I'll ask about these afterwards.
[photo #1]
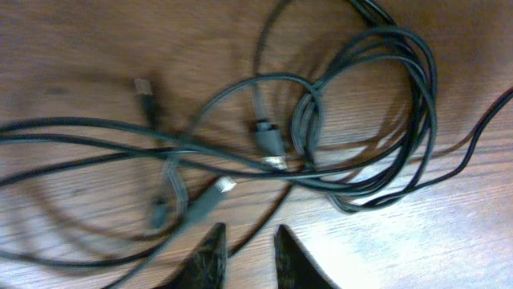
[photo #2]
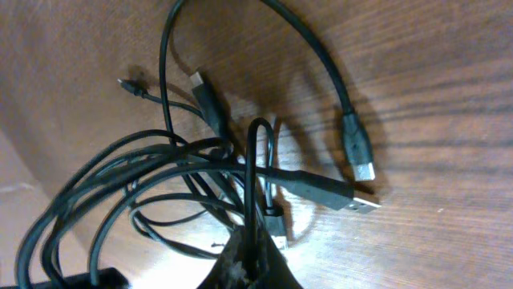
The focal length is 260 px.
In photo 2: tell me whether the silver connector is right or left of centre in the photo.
right

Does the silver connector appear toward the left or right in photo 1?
left

